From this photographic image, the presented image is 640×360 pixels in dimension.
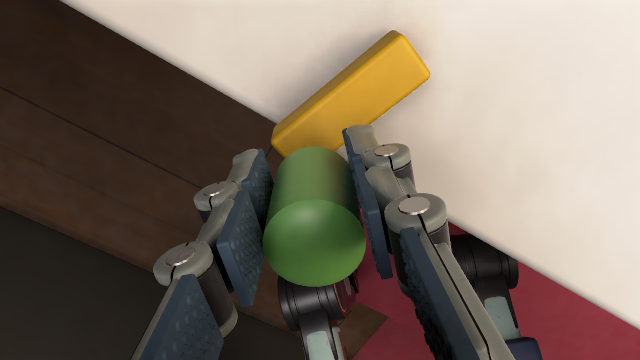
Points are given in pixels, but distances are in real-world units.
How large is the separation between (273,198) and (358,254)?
3.8cm

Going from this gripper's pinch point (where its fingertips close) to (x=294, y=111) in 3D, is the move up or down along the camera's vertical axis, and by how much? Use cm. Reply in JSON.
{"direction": "up", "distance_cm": 3.7}

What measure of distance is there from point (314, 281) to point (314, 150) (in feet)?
0.190

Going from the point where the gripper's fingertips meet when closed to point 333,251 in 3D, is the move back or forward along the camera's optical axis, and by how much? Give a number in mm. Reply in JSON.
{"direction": "back", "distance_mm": 25}

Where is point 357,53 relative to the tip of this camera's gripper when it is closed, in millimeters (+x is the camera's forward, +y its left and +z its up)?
(44, -23, 65)

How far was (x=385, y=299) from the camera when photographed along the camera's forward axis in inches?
48.45

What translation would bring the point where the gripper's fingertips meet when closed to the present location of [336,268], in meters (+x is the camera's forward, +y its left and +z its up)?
(-0.022, -0.010, -0.029)

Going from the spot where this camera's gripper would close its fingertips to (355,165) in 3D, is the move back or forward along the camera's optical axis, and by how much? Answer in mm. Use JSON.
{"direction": "back", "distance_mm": 25}

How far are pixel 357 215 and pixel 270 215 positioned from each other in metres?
0.030

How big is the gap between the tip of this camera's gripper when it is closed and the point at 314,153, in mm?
16

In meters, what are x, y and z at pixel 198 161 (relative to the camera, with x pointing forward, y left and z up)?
(1.044, 0.297, 0.045)

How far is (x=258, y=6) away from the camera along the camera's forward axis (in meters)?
0.204

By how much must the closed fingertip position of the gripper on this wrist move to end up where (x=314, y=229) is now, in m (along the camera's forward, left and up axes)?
(-0.029, -0.003, -0.015)

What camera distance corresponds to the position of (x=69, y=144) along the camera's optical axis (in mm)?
1019

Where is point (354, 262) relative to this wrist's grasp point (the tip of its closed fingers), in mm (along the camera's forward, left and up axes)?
(-21, -17, -27)

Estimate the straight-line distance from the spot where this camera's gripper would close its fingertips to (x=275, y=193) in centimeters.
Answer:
1.5

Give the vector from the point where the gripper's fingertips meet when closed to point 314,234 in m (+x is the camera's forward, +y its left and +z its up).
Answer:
(-0.028, -0.003, -0.017)

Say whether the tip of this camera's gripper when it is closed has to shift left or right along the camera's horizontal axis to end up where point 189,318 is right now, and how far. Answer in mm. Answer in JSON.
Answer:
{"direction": "left", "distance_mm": 26}

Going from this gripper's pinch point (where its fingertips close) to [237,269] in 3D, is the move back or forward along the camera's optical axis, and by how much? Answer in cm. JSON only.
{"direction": "back", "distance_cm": 4.7}

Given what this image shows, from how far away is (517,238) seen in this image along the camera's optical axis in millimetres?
263
